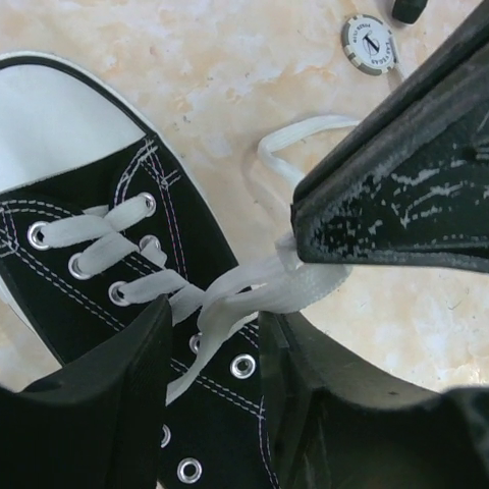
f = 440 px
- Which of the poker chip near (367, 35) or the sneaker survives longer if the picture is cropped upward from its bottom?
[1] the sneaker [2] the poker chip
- [2]
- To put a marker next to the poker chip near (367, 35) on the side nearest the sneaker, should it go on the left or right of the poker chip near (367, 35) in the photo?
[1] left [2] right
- [1]
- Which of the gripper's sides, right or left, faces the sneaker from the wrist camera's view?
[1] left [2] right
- [1]
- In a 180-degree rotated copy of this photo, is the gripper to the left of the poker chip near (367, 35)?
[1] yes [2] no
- [2]
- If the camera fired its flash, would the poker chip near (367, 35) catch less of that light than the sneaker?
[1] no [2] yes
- [2]
